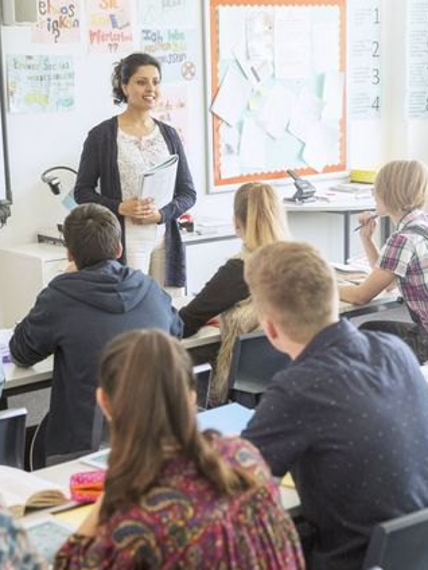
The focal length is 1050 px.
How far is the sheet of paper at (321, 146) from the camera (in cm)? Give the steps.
Endpoints: (321, 120), (321, 172)
Physical size ≈ 34.5 cm
Apparent size = 172 − 120 = 52 px
Distance = focal length × physical size ÷ apparent size = 1050 × 34.5 ÷ 52 = 696.6 cm
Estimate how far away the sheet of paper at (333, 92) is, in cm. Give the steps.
Endpoints: (336, 71), (334, 120)
Physical size ≈ 32.3 cm
Apparent size = √((336 − 334)² + (120 − 71)²) = 49 px
Distance = focal length × physical size ÷ apparent size = 1050 × 32.3 ÷ 49 = 692.1 cm
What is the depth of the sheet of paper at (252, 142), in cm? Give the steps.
Endpoints: (251, 118), (248, 173)
Physical size ≈ 34.7 cm
Apparent size = √((251 − 248)² + (173 − 118)²) = 55 px
Distance = focal length × physical size ÷ apparent size = 1050 × 34.7 ÷ 55 = 662.5 cm
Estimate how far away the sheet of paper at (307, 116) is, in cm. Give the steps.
Endpoints: (311, 93), (300, 141)
Physical size ≈ 32.0 cm
Apparent size = √((311 − 300)² + (141 − 93)²) = 49 px
Distance = focal length × physical size ÷ apparent size = 1050 × 32.0 ÷ 49 = 685.7 cm
